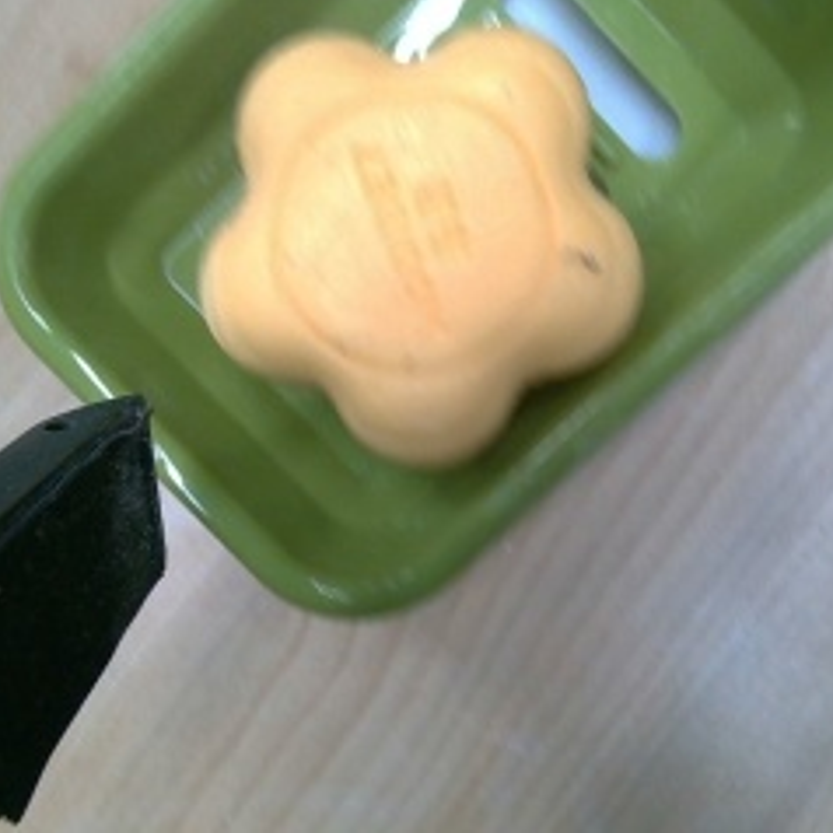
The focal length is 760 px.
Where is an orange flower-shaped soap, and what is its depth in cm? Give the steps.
Pixel: (428, 257)
Opposite edges: (208, 248), (638, 248)
Size in pixels = 638 − 208 = 430 px
Physical size ≈ 6.0 cm
Depth = focal length × physical size ÷ size in pixels = 760 × 6.0 ÷ 430 = 10.6 cm
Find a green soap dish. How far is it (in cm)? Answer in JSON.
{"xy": [103, 271], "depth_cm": 12.9}
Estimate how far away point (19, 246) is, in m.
0.118
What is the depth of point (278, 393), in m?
0.139
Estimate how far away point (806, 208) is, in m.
0.111
